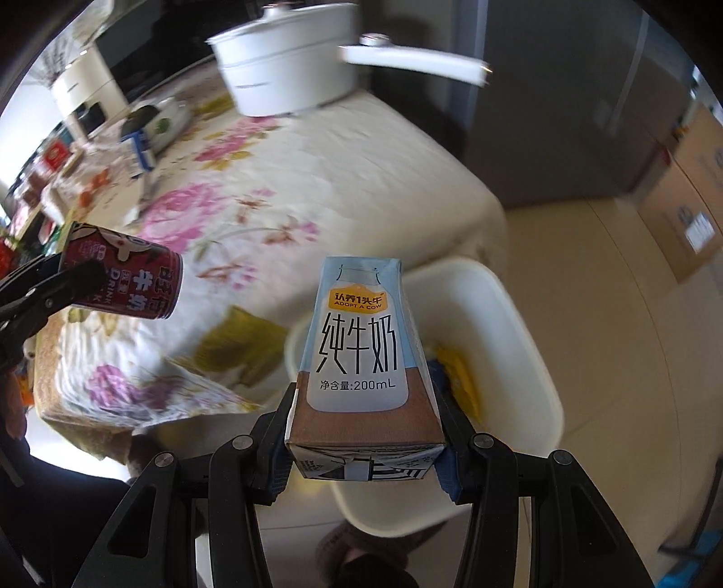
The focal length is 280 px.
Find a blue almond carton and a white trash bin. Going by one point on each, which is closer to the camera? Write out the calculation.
Blue almond carton: at (365, 415), depth: about 8.1 cm
White trash bin: at (460, 305), depth: about 32.7 cm
Comparison: 8.1 < 32.7
Answer: blue almond carton
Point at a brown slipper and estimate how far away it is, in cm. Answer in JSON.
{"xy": [332, 547], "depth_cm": 32.8}
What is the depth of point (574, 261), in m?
0.535
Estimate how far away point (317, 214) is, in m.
0.246
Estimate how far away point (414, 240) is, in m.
0.230
